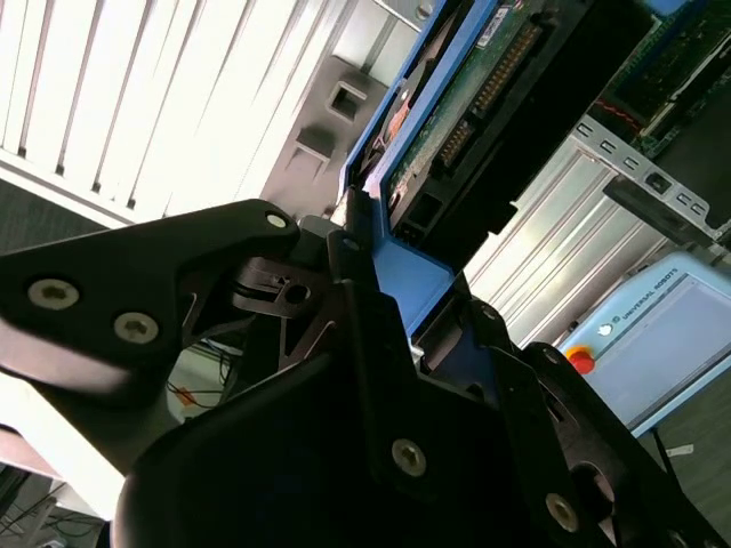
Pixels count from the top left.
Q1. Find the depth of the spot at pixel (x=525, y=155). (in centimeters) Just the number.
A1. 11.8

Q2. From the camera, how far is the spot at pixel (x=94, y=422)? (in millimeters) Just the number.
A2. 65

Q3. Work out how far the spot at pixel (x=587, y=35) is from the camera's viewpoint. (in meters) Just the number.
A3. 0.103

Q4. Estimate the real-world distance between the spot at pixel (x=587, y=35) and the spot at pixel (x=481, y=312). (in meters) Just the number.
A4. 0.073

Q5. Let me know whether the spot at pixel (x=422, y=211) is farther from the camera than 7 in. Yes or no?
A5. No.

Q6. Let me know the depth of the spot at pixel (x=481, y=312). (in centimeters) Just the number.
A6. 12.7

